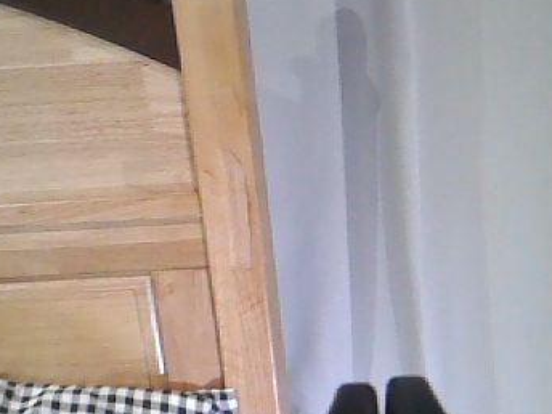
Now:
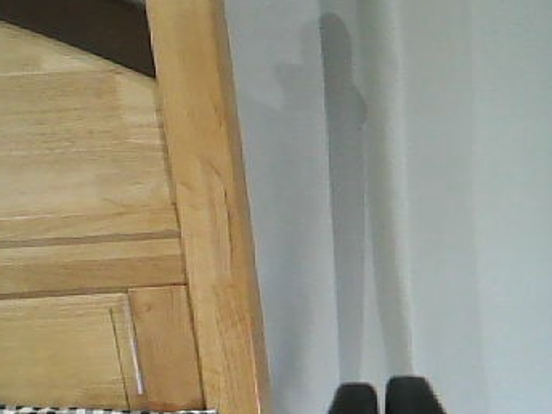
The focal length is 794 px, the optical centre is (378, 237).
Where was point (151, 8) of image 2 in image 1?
[177, 3]
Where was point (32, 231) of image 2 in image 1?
[61, 216]
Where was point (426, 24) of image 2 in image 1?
[438, 20]
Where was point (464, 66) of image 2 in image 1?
[475, 61]
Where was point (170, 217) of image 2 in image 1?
[193, 203]
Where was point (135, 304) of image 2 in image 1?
[158, 286]
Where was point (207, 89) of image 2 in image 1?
[230, 80]
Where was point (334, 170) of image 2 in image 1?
[349, 161]
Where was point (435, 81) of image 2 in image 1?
[447, 74]
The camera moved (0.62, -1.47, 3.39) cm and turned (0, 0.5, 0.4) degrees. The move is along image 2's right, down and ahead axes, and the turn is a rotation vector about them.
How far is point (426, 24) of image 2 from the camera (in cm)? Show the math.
In image 1: (438, 20)
Lens distortion: small
With the camera's turn undone = (438, 20) rotated by (0, -0.5, -0.4) degrees = (430, 20)
Shift in x = 430 − 426 = 4 px, too small to triangulate
Estimated depth ≈ 86.7 cm
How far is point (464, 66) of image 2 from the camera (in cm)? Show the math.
In image 1: (475, 61)
Lens distortion: small
With the camera's turn undone = (475, 61) rotated by (0, -0.5, -0.4) degrees = (467, 61)
Shift in y = 61 − 66 = -5 px, too small to triangulate
Estimated depth ≈ 88.4 cm
